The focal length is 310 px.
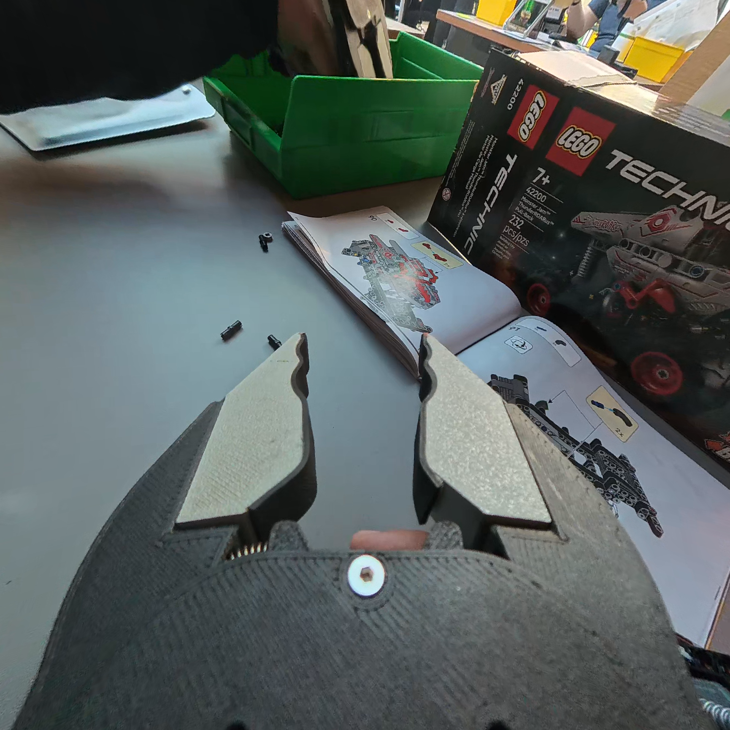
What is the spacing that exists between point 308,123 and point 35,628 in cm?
35.6

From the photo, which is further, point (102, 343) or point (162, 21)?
point (162, 21)

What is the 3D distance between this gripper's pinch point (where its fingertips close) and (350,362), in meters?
0.063

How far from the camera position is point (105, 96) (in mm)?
269

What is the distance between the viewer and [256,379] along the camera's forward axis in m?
0.102

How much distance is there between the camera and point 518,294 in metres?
0.279

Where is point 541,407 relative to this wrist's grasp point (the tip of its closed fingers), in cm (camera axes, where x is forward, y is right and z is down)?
(5.3, 11.9, 4.3)

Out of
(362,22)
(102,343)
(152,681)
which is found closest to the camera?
(152,681)

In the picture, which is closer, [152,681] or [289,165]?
[152,681]

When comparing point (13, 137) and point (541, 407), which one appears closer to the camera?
point (541, 407)

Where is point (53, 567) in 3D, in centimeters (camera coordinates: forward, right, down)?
(12.8, -13.1, 8.5)

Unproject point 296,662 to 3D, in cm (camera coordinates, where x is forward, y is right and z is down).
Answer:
(4.1, -0.9, 4.0)

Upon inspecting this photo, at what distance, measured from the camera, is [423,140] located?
0.356 metres

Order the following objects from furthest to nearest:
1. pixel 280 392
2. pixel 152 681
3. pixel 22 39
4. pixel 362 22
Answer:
pixel 362 22
pixel 22 39
pixel 280 392
pixel 152 681

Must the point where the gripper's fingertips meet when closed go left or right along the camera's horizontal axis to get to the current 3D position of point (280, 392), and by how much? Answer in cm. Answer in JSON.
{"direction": "left", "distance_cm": 2.6}

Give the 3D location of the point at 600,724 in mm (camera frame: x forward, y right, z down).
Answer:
(37, 28, 43)

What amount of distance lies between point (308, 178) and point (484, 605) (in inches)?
14.10

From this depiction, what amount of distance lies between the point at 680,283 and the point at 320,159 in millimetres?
307

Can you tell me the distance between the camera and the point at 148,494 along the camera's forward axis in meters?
0.066

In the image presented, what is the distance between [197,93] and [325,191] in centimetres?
25.0

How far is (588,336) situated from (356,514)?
0.743 ft

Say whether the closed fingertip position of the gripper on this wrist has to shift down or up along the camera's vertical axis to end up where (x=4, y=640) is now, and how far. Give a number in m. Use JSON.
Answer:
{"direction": "down", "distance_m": 0.117}

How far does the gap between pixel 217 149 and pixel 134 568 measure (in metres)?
0.447

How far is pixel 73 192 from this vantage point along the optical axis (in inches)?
10.75

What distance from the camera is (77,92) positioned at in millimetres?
256

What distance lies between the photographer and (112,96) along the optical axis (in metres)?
0.272

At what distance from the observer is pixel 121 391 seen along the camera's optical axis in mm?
176
